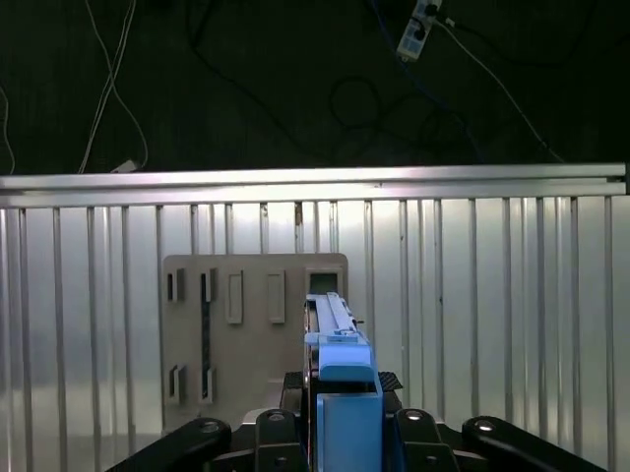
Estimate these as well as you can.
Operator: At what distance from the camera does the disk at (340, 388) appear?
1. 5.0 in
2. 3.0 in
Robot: 1. 5.0 in
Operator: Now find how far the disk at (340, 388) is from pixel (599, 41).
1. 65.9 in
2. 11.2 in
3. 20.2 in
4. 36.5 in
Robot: 1. 65.9 in
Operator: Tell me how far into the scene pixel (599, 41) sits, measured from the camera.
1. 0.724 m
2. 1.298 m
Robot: 2. 1.298 m
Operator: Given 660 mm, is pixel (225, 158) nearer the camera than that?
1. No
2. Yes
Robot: 1. No
